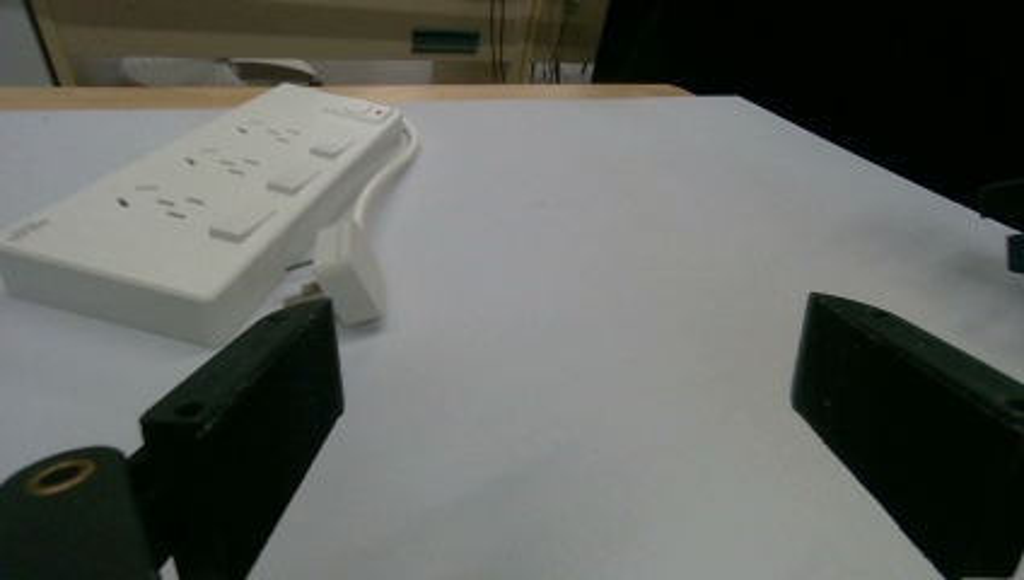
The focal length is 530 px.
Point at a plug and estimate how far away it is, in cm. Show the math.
Location: (346, 269)
Endpoints: (319, 233), (360, 321)
Span in pixels = sqrt((360 - 319)**2 + (321 - 233)**2) = 97 px
True span ~ 3.9 cm
Depth = focal length * true span / span in pixels = 530 * 3.9 / 97 = 21.3 cm
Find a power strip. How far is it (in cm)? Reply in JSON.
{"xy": [160, 252], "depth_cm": 20.2}
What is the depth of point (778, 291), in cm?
31.3
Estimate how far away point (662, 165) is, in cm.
43.2
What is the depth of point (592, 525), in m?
0.175
